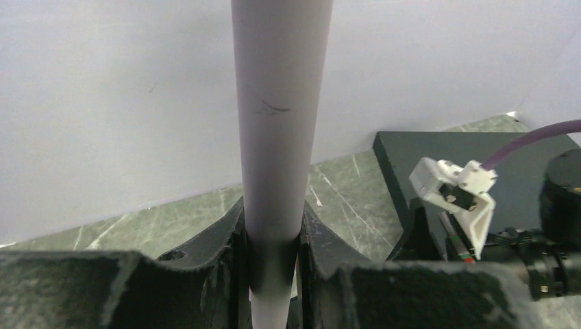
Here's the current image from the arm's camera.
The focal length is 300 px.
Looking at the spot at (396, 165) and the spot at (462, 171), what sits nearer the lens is the spot at (462, 171).
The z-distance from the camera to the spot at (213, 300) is 6.5 centimeters.
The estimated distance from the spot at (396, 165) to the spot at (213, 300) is 53.8 centimeters.
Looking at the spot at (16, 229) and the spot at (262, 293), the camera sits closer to the spot at (262, 293).
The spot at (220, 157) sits 50.4 centimeters from the camera.
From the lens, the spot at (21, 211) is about 42.9 centimeters away.
